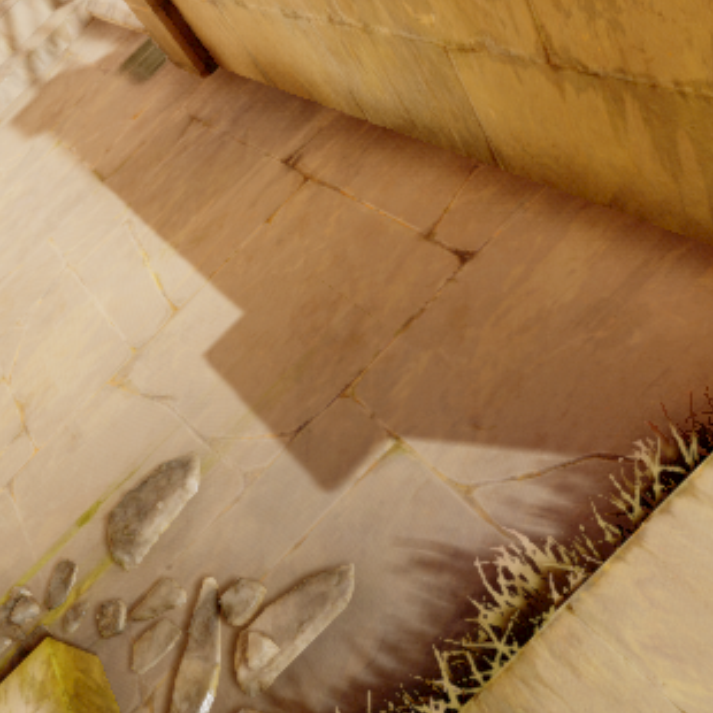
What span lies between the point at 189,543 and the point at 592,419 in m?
1.25

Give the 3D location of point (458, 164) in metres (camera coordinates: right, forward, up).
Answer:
(0.36, 2.67, 0.64)

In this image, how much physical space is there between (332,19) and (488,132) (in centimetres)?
73

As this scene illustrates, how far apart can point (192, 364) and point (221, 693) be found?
1302 millimetres

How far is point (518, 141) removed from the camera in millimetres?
2302

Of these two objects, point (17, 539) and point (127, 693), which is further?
point (17, 539)

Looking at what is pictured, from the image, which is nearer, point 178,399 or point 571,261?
point 571,261

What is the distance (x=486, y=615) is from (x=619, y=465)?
18.0 inches

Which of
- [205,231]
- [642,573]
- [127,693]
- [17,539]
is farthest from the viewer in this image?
[205,231]

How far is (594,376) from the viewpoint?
6.04ft

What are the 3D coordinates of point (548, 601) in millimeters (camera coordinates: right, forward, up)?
(410, 1502, -526)

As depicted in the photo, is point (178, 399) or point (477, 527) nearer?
point (477, 527)

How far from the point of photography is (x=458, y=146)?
8.71 ft

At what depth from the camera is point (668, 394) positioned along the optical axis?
171 cm

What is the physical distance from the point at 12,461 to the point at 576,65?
8.36ft

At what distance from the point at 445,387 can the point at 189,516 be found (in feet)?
2.98

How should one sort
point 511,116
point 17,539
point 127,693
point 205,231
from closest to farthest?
point 127,693 < point 511,116 < point 17,539 < point 205,231

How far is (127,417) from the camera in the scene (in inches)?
110

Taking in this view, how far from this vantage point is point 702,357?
5.64 ft

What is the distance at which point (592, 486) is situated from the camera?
1.66 m

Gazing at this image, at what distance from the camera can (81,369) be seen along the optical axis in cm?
319

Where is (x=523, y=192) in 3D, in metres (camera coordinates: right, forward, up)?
(0.53, 2.40, 0.50)

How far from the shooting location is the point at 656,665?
4.09ft
